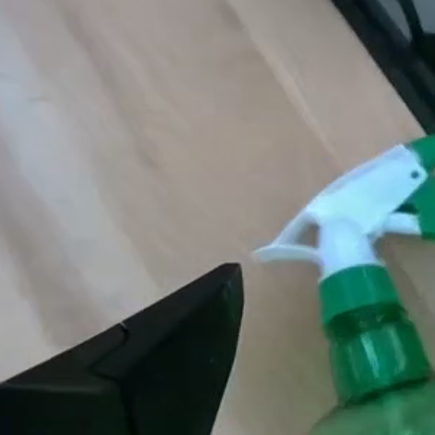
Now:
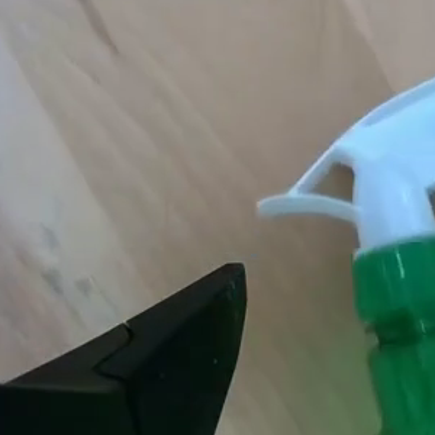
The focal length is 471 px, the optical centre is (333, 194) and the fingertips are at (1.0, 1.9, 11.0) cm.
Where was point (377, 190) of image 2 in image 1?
[332, 237]
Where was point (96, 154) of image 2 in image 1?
[146, 241]
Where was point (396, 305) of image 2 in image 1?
[343, 309]
